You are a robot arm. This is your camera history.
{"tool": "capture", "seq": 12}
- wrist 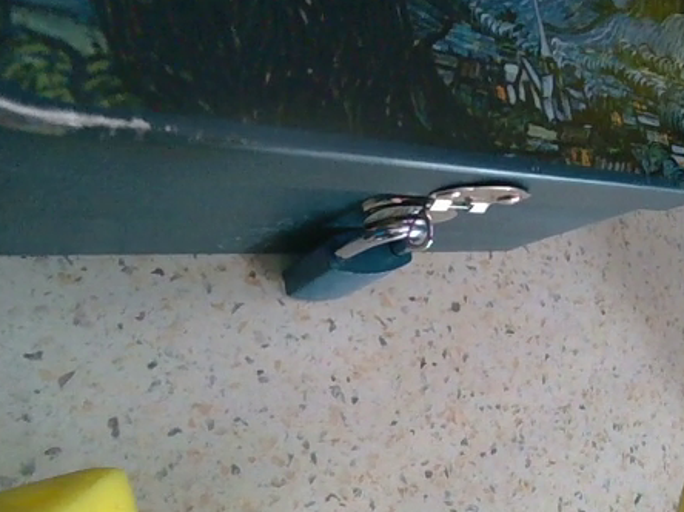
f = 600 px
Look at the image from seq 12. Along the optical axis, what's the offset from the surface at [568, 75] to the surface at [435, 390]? roughly 2.3 in
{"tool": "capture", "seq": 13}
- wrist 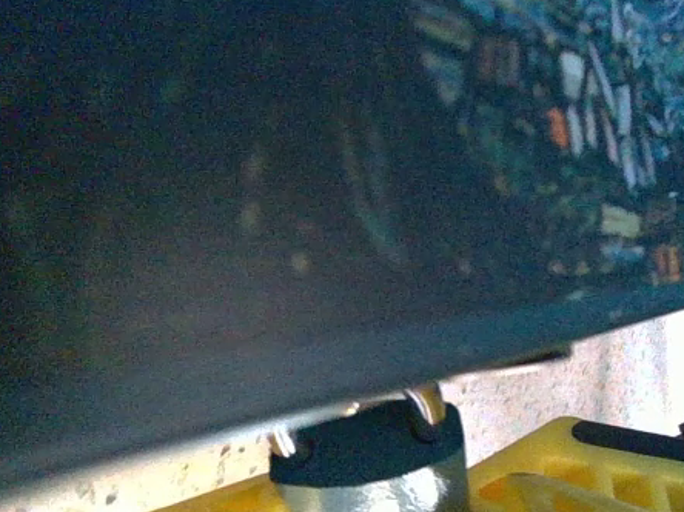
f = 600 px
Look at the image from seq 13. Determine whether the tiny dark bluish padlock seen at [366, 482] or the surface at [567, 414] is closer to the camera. the tiny dark bluish padlock seen at [366, 482]
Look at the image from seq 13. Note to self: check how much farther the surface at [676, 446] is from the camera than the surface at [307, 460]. roughly 1.3 in
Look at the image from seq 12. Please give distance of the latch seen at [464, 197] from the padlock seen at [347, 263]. roughly 1.4 in
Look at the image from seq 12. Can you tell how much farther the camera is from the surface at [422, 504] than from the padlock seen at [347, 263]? roughly 1.2 in
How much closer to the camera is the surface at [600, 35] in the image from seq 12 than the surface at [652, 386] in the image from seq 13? 8.3 in
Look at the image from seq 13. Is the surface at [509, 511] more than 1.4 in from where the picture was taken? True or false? true
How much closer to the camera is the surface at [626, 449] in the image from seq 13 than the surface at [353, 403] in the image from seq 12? 2.1 in
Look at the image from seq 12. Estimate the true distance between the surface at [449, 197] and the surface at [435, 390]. roughly 3.3 in
